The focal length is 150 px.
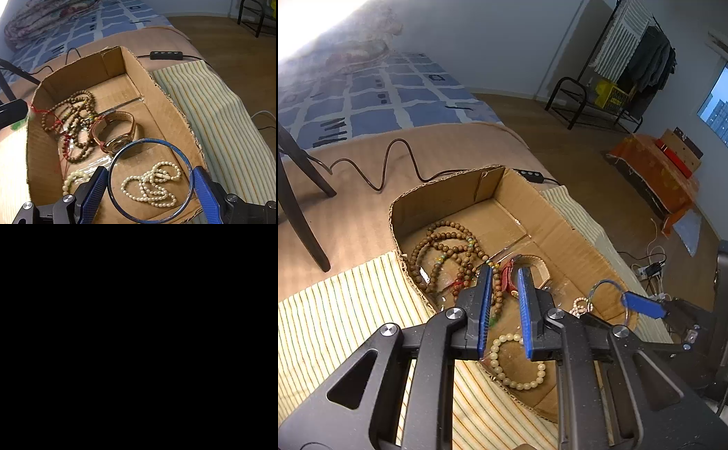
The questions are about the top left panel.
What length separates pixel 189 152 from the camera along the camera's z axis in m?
0.135

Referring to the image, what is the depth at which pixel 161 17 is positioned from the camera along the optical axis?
523mm

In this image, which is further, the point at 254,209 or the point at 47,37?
the point at 47,37

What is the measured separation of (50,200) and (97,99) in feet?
0.573

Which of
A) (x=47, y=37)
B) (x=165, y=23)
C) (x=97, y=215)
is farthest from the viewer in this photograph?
(x=47, y=37)

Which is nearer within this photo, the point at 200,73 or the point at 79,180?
the point at 79,180

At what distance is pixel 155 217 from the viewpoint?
5.24 inches

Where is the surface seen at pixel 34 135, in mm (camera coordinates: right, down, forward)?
(-147, 28, 175)

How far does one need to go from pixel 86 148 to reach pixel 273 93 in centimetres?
93.9

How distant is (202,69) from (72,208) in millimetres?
290

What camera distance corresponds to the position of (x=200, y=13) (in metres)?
1.331

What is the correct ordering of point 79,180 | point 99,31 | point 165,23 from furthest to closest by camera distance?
point 99,31 > point 165,23 > point 79,180

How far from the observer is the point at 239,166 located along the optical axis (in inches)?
6.06

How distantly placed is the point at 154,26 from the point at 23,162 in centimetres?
50.8

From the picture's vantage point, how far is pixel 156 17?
52.8 centimetres

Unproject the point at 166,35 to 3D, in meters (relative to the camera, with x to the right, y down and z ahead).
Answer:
(0.076, -0.222, 0.388)

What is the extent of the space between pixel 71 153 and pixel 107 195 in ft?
0.280

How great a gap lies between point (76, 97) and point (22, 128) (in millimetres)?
157

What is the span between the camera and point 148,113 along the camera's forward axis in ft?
0.723

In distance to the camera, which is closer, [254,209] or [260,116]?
[254,209]

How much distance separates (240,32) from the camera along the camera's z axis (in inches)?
41.75

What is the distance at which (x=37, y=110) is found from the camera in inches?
8.05

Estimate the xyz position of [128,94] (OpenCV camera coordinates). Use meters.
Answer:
(-0.016, -0.029, 0.246)
